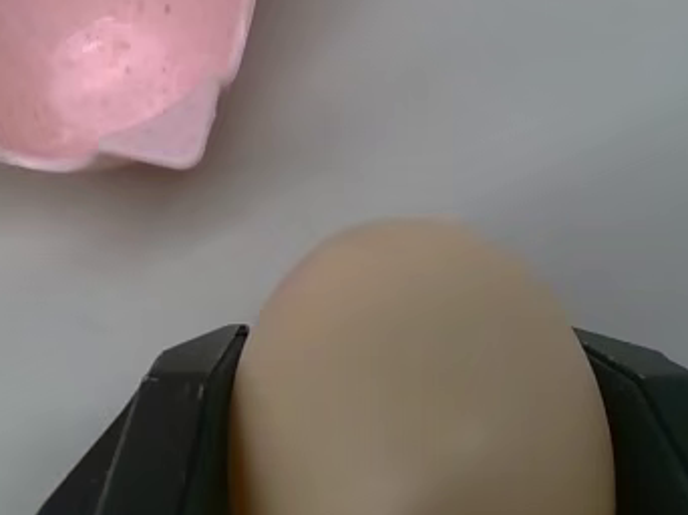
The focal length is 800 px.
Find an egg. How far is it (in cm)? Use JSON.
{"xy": [425, 461], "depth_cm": 7.0}
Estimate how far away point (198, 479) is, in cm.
6.8
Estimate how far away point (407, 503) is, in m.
0.069
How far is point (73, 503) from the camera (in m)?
0.068
